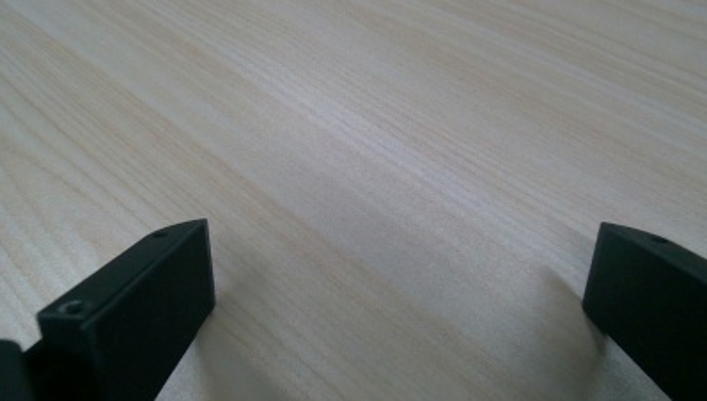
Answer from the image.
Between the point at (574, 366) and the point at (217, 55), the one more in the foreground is the point at (574, 366).
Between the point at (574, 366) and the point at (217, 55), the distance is 0.14 meters.
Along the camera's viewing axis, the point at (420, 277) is 0.10 meters out.
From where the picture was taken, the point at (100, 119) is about 0.13 meters away.
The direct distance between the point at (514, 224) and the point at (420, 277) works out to 0.03 meters.
